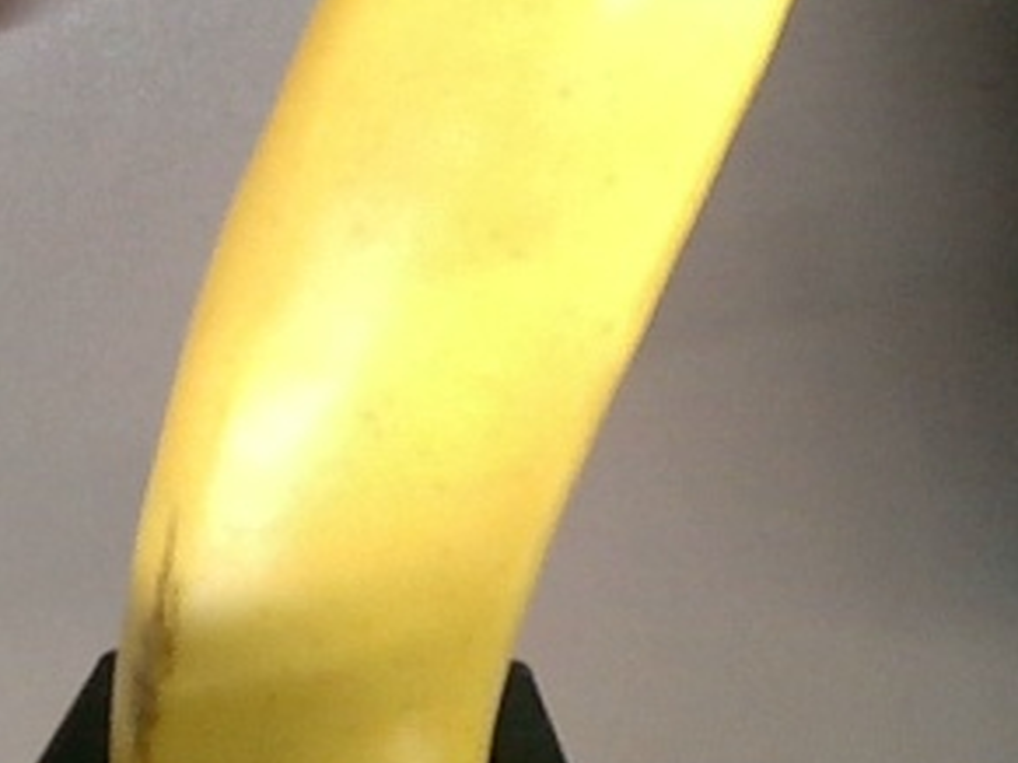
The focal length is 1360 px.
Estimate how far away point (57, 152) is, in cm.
28.2
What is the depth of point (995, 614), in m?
0.28
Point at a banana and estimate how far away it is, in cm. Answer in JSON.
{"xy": [540, 36], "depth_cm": 9.9}
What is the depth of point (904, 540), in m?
0.28
